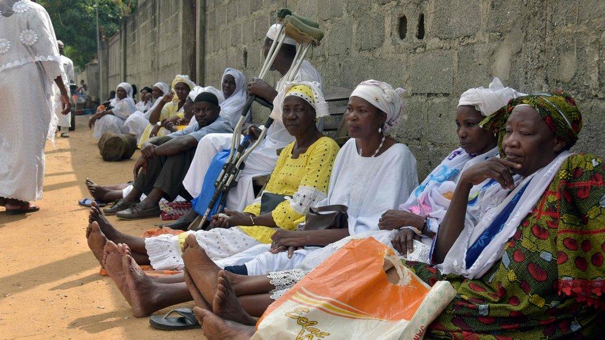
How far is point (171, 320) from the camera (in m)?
3.44
